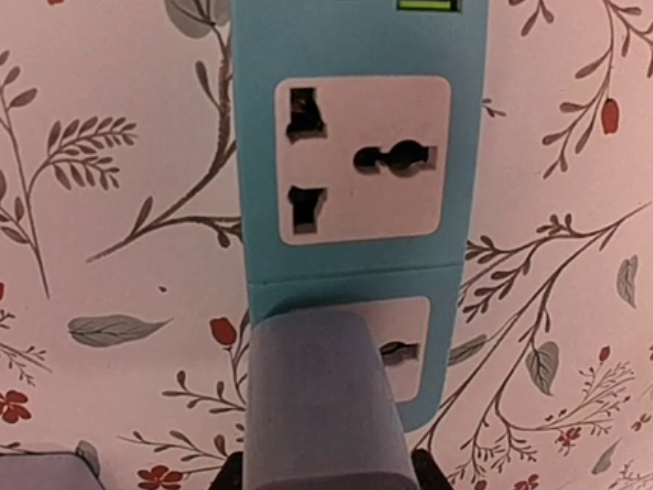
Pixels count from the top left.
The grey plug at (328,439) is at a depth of 7.4cm.
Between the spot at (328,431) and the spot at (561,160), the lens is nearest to the spot at (328,431).
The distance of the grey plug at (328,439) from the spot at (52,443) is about 14.0cm.
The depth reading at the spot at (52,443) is 16.2cm.
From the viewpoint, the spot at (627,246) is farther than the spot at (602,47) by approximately 3.6cm.
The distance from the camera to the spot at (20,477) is 15.2cm.
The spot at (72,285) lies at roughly 13.4cm from the camera.
